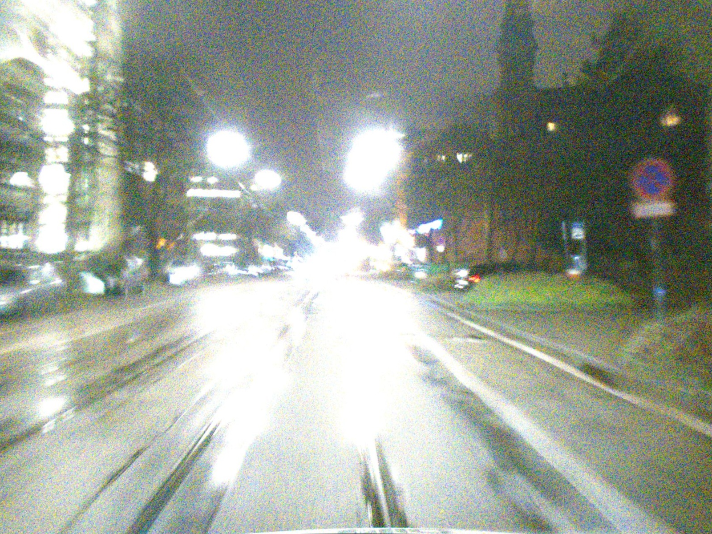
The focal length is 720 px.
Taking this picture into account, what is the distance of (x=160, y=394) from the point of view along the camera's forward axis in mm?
8116

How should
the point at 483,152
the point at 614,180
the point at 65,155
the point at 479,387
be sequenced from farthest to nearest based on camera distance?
the point at 483,152, the point at 65,155, the point at 614,180, the point at 479,387

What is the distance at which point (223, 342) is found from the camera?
43.3 feet

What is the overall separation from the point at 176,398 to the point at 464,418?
3.15 meters

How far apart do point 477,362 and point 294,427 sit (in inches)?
185

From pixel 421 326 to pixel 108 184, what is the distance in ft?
48.5

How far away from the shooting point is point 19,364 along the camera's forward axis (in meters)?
10.6

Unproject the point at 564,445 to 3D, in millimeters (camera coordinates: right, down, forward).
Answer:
(1824, 1482, 6277)

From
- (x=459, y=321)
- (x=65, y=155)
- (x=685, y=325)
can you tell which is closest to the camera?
(x=685, y=325)

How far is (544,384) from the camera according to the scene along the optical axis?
30.3 ft

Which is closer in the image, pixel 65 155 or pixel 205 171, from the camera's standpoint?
pixel 65 155

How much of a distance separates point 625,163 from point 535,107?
28.3 meters

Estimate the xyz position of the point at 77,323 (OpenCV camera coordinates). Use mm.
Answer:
(-7070, 1375, 18245)

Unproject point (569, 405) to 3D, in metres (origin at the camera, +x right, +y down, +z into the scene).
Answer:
(2.35, 1.45, 7.91)

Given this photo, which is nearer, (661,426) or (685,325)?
(661,426)

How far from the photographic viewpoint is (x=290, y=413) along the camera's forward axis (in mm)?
7273

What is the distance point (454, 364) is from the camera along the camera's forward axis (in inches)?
423

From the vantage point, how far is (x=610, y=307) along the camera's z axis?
72.2 feet

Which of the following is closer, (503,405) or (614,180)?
(503,405)

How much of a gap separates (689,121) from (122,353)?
30.6 feet

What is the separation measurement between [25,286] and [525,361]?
14378 millimetres

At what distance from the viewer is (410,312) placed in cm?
2150

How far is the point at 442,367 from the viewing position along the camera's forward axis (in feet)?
34.5
